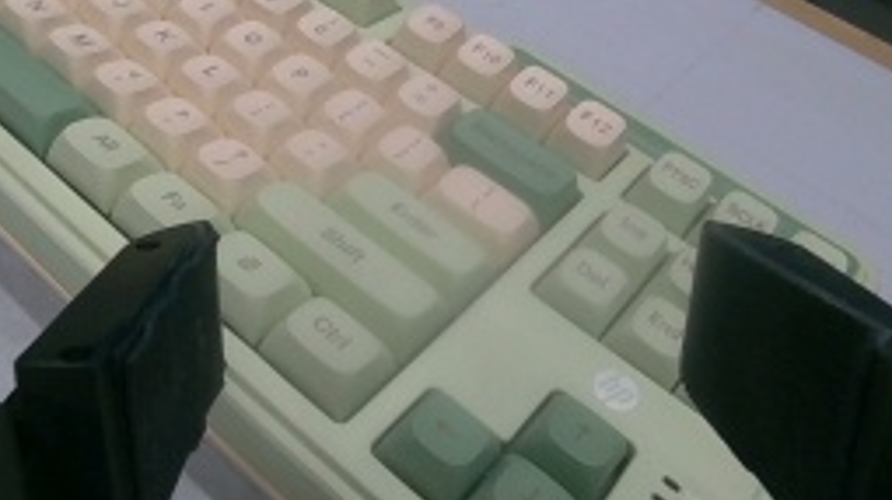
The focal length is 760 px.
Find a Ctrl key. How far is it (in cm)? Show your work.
Position in the image: (327, 351)
Edge pixels: (288, 319), (371, 394)
Apparent size = sqrt((371 - 288)^2 + (394 - 319)^2) = 112 px
Real size: about 2.2 cm
Distance = focal length * real size / apparent size = 760 * 2.2 / 112 = 14.9 cm
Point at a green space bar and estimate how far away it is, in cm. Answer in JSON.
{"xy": [26, 96], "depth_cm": 17.7}
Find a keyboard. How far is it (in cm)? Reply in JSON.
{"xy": [141, 54], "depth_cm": 20.0}
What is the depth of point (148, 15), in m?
0.210
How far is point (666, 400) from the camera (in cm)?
16.3
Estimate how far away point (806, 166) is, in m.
0.297
